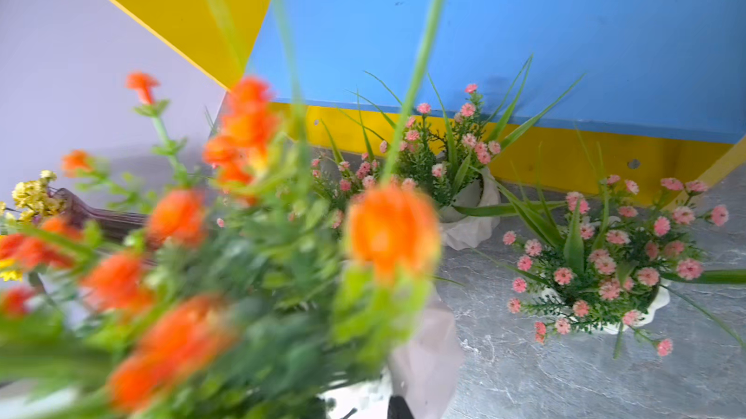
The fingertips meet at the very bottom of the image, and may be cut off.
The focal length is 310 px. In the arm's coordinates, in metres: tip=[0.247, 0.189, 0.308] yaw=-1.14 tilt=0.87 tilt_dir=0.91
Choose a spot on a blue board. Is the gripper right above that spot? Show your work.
Blue board: pixel (667, 35)
Spot straight below the gripper: (481, 359)
Error right in the image ≈ 0.151 m
Error up in the image ≈ 0.197 m
Image right, in the arm's axes = (cos(yaw), sin(yaw)) = (cos(-1.14), sin(-1.14)) = (0.418, -0.909)
Image up, in the arm's axes = (-sin(yaw), cos(yaw)) = (0.909, 0.418)
Move = error right × image right + error up × image up = 0.151 × (0.418, -0.909) + 0.197 × (0.909, 0.418) = (0.242, -0.055) m
New position = tip + move = (0.247, 0.189) + (0.242, -0.055) = (0.489, 0.134) m
Length of the move = √(0.242² + (-0.055)²) = 0.248 m
Lined up (within 0.02 m)? 0.248 ≥ 0.02, so no
